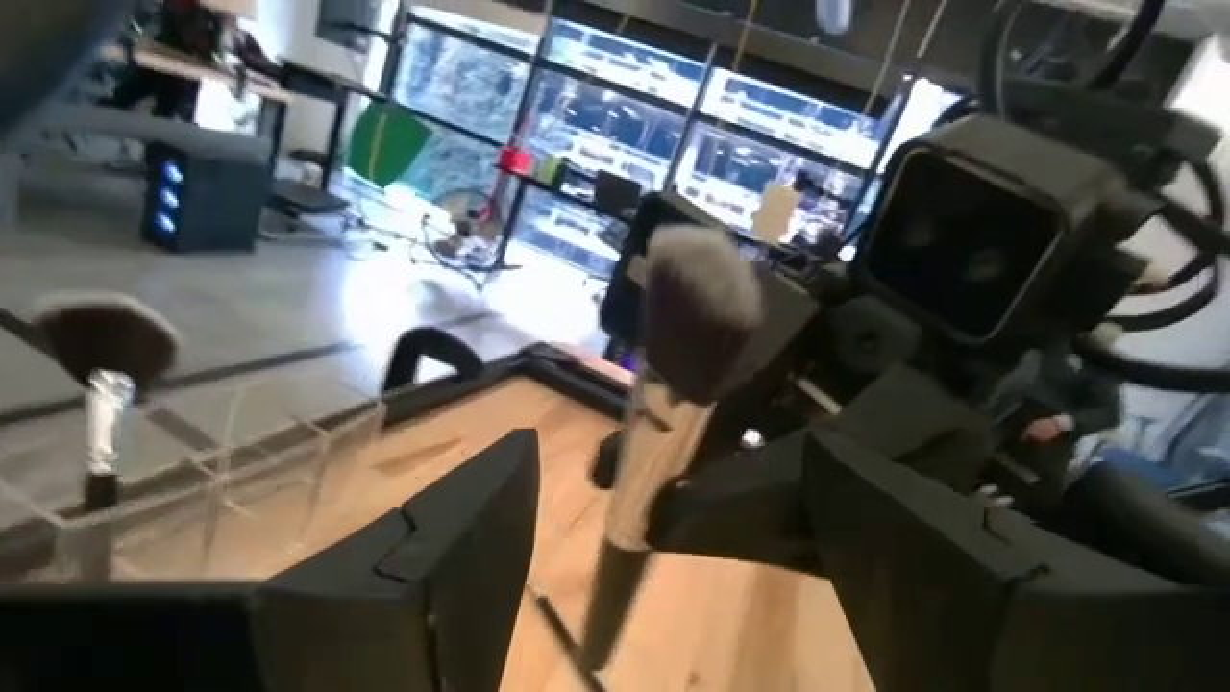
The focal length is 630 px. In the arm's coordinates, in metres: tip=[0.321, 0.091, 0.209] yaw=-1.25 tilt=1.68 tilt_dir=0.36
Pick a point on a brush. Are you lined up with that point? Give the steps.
Brush: pixel (106, 385)
Spot straight below the gripper: below the picture
Error right in the picture ~ -0.226 m
Error up in the picture ~ 0.168 m
Picture right, in the arm's axes = (cos(yaw), sin(yaw)) = (cos(-1.25), sin(-1.25)) = (0.315, -0.949)
Picture up, in the arm's axes = (-sin(yaw), cos(yaw)) = (0.949, 0.315)
Move = error right * picture right + error up * picture up = -0.226 * (0.315, -0.949) + 0.168 * (0.949, 0.315) = (0.088, 0.267) m
New position = tip + move = (0.321, 0.091) + (0.088, 0.267) = (0.409, 0.358) m
Distance to move = sqrt(0.088**2 + 0.267**2) = 0.281 m
Lined up (within 0.02 m)? 0.281 >= 0.02, so no
